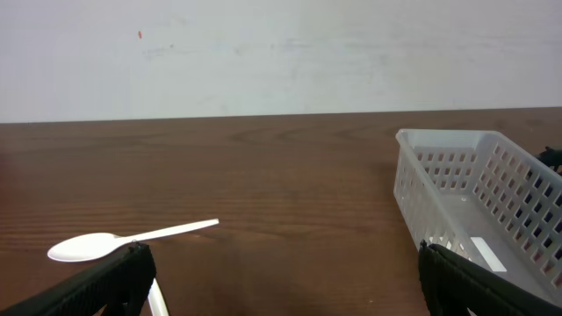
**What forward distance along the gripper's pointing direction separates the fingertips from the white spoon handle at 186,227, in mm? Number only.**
191

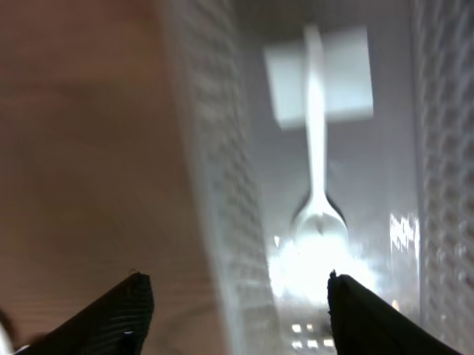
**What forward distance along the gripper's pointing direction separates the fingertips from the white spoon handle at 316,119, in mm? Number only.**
131

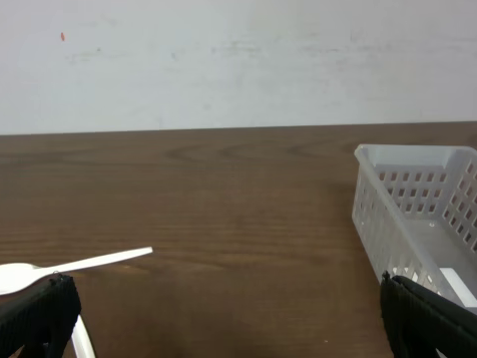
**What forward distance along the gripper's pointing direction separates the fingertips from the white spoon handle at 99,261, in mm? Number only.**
185

